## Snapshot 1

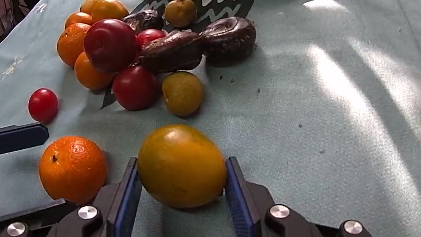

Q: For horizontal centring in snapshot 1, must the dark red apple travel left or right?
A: Right
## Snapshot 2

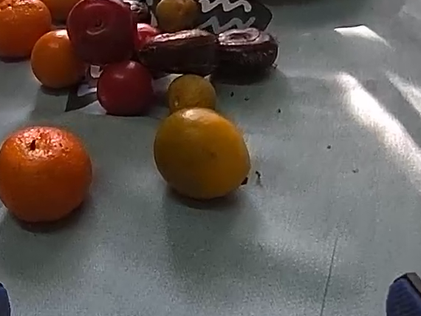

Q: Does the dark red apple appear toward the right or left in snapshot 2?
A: Left
